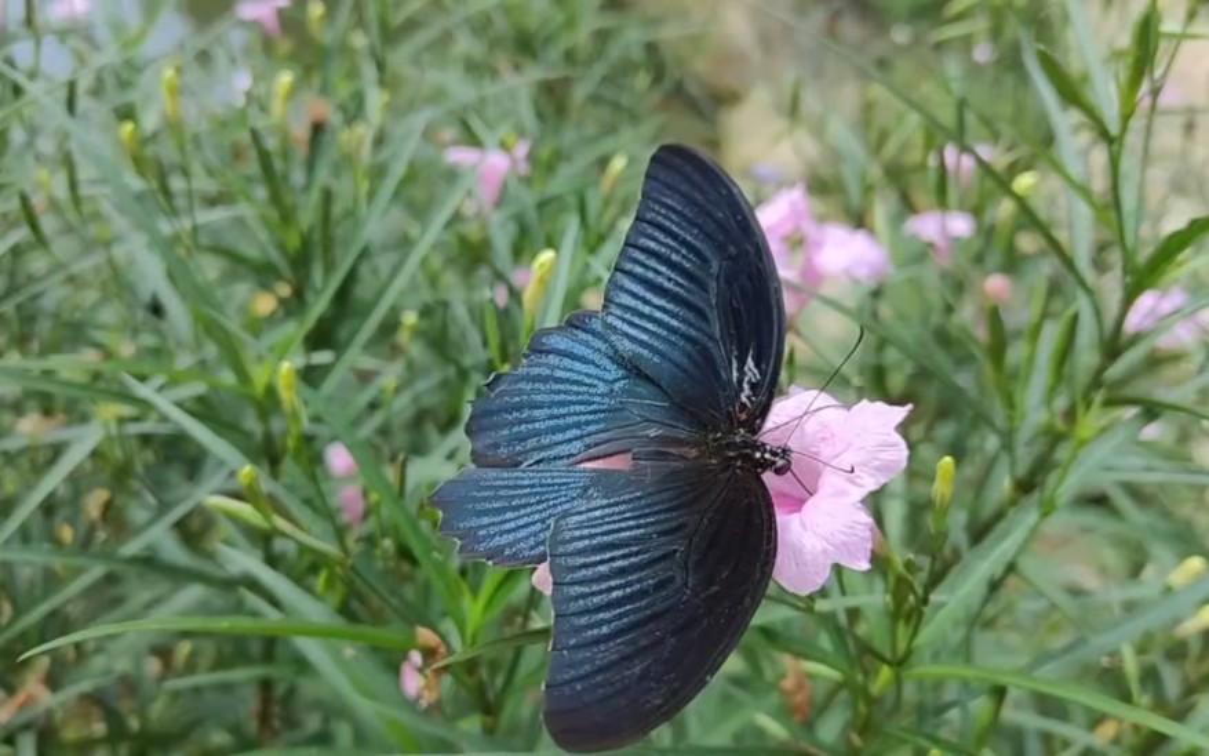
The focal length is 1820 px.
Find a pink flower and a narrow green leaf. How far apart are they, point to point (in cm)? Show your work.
Pink flower: at (830, 483), depth ~ 36.6 cm
Narrow green leaf: at (239, 628), depth ~ 36.8 cm
Offset in the image plane ~ 12.3 cm
Depth offset = 36.8 - 36.6 = 0.2 cm
Distance = sqrt(offset in the image plane**2 + depth offset**2) = sqrt(12.3**2 + 0.2**2) = 12.3 cm
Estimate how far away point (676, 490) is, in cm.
33.8
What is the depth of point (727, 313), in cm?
36.4
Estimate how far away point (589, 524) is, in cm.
32.9
